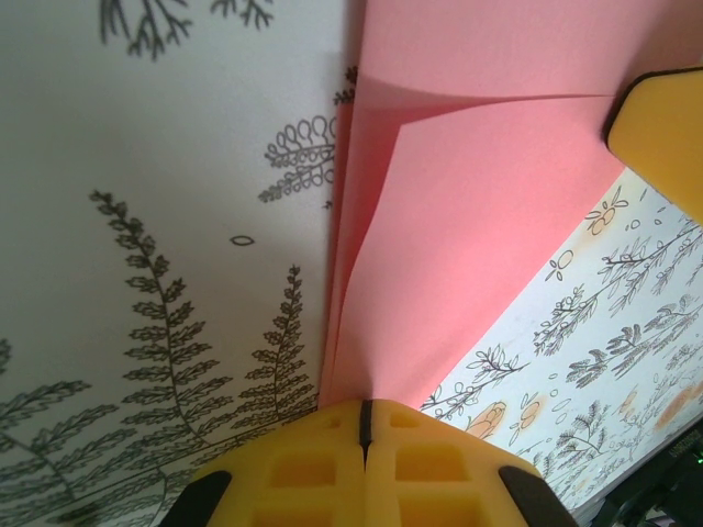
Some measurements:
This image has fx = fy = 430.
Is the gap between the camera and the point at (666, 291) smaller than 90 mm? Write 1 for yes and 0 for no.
0

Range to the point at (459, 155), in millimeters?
That's 72 mm.

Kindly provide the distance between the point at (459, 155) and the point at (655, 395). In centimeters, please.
24.1 cm

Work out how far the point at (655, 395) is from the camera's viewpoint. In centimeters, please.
Roughly 23.7 cm.

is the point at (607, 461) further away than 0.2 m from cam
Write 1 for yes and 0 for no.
1

